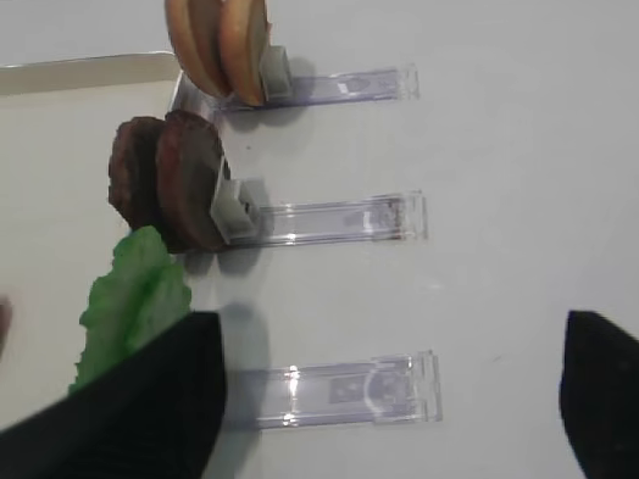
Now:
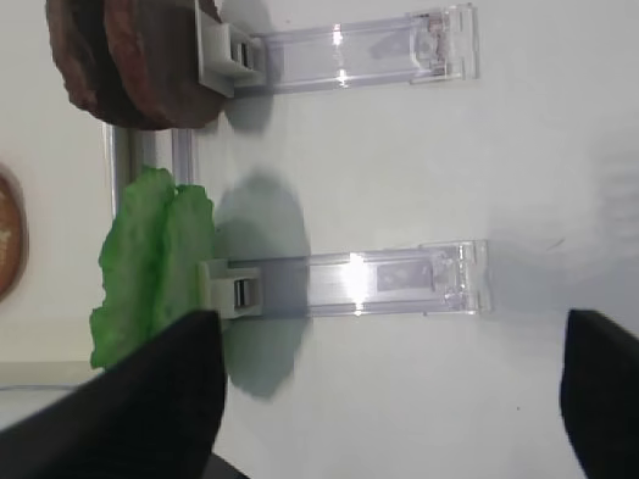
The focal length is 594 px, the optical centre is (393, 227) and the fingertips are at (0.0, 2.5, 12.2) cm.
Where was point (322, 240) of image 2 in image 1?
[282, 360]
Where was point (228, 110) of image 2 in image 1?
[220, 257]
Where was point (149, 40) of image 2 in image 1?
[186, 159]
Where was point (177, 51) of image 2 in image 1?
[201, 182]
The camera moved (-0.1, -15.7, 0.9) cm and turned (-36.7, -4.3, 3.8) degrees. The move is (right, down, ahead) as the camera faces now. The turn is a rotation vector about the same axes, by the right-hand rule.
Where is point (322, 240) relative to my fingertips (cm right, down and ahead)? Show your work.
Same point in image 1: (282, 360)
Lens distortion: small
Without the rotation = (282, 360) rotated by (36.7, 4.3, -3.8) degrees = (319, -31)
Disparity in y = -31 − 240 = -271 px
Pixels from centre = -31 − 227 = -258 px
Depth = (focal length × move down − pixels from centre × move ahead) / disparity = (594 × (-15.7) − (-258) × 0.9) / (-271) = (-9325.8 − (-232.2)) / (-271) = -9093.6 / (-271) = 33.6 cm
Right of the camera = (x − centre x) × depth / focal length = (322 − 393) × 33.6 / 594 = -4.0 cm
Down from the camera = (y − centre y) × depth / focal length = (240 − 227) × 33.6 / 594 = 0.7 cm
From the fingertips = (right, down, depth) − fingertips = (-4.0, 0.7, 33.6) − (0.0, 2.5, 12.2) = (-4.0, -1.8, 21.4) cm
Between the fingers? no
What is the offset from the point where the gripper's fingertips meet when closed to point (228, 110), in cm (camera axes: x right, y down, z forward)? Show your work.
Same point in image 1: (220, 257)
Lens distortion: small
Without the rotation = (220, 257) rotated by (36.7, 4.3, -3.8) degrees = (229, -153)
Disparity in y = -153 − 110 = -263 px
Pixels from centre = -153 − 227 = -380 px
Depth = (focal length × move down − pixels from centre × move ahead) / disparity = (594 × (-15.7) − (-380) × 0.9) / (-263) = (-9325.8 − (-342)) / (-263) = -8983.8 / (-263) = 34.2 cm
Right of the camera = (x − centre x) × depth / focal length = (228 − 393) × 34.2 / 594 = -9.5 cm
Down from the camera = (y − centre y) × depth / focal length = (110 − 227) × 34.2 / 594 = -6.7 cm
From the fingertips = (right, down, depth) − fingertips = (-9.5, -6.7, 34.2) − (0.0, 2.5, 12.2) = (-9.5, -9.2, 22.0) cm
Between the fingers? no
